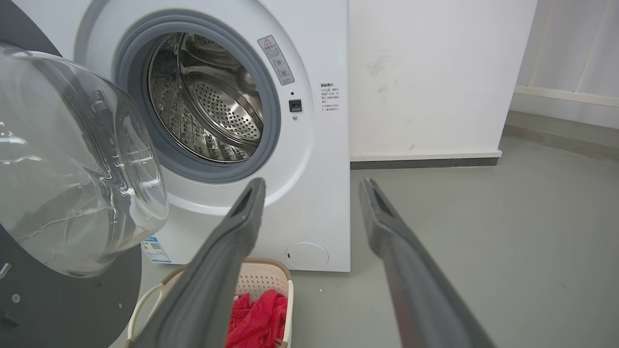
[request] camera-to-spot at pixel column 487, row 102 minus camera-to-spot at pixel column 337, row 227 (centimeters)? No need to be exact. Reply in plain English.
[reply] The depth of the spot at pixel column 487, row 102 exceeds that of the spot at pixel column 337, row 227 by 36 centimetres.
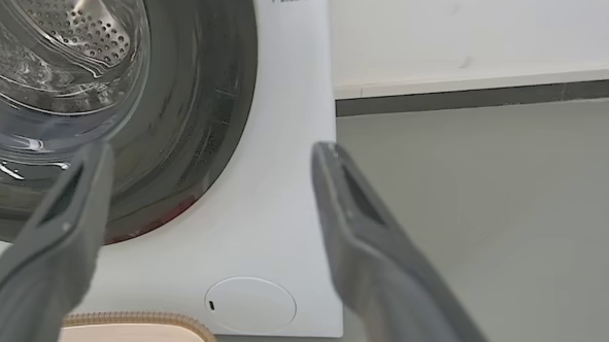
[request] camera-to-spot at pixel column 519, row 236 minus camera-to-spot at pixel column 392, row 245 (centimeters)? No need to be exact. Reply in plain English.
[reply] The depth of the spot at pixel column 519, row 236 exceeds that of the spot at pixel column 392, row 245 by 78 centimetres.
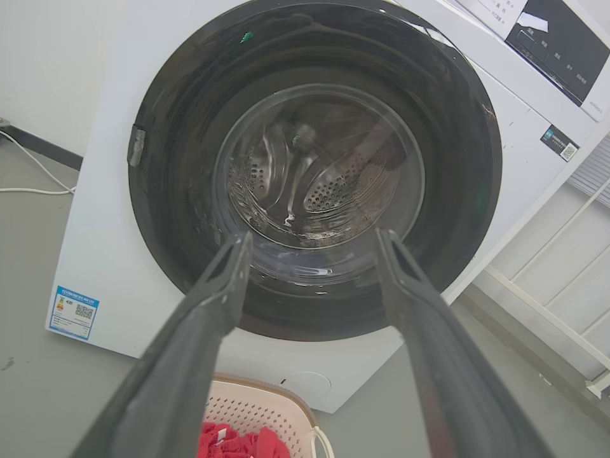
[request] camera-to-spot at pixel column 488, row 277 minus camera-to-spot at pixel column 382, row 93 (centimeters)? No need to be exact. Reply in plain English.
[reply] The depth of the spot at pixel column 488, row 277 exceeds that of the spot at pixel column 382, row 93 by 134 centimetres.
